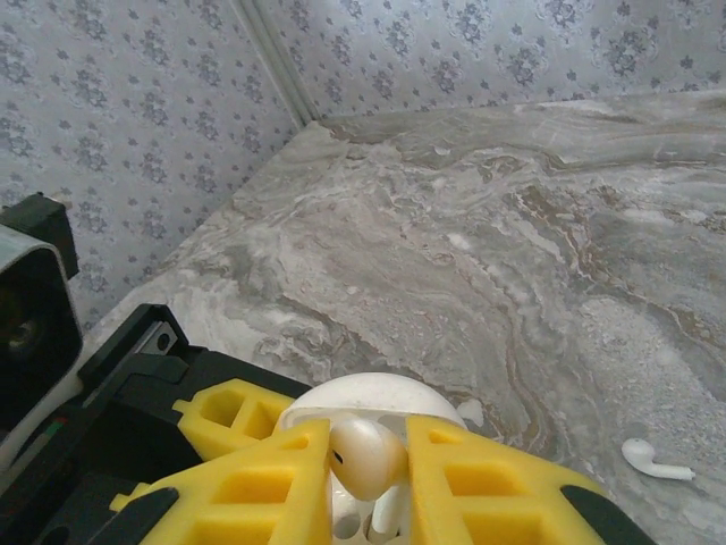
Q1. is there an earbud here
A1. yes

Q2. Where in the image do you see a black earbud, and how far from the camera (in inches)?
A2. I can't spot any black earbud.

